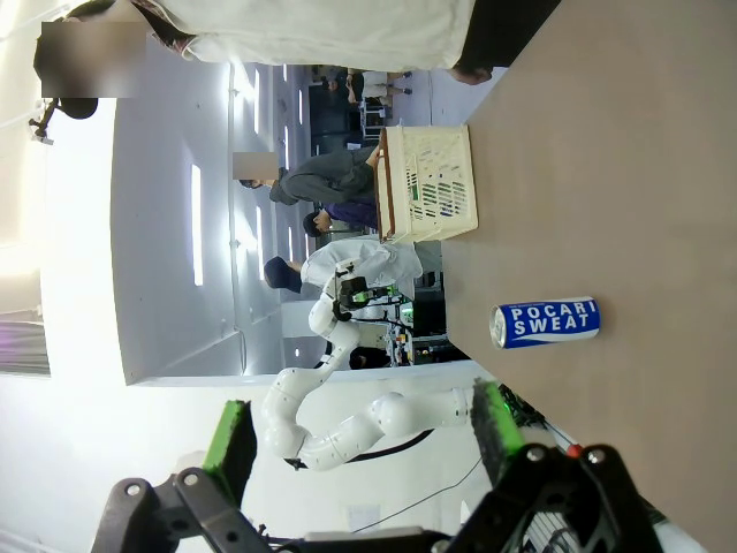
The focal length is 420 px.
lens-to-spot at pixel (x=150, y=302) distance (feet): 8.3
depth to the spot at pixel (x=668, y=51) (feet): 0.8
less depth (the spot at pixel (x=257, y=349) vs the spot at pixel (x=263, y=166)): spot at pixel (x=263, y=166)
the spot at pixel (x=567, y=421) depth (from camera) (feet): 1.8
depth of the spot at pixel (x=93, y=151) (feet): 6.7
